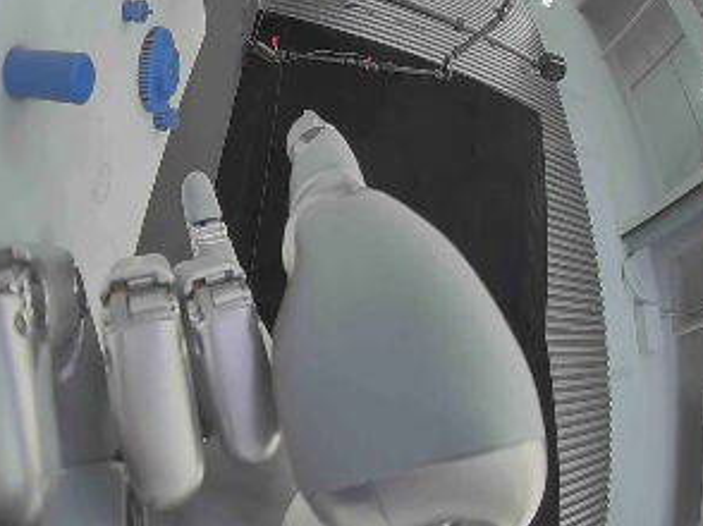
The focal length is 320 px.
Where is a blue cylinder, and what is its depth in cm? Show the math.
Position in the image: (29, 75)
Endpoints: (47, 99), (50, 51)
Size in the image = sqrt((50 - 47)**2 + (99 - 51)**2) = 48 px
Physical size ~ 1.5 cm
Distance from the camera = focal length * physical size / size in the image = 320 * 1.5 / 48 = 10.0 cm
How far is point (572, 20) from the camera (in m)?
2.043
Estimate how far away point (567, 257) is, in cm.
127.0
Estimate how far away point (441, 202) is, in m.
1.112
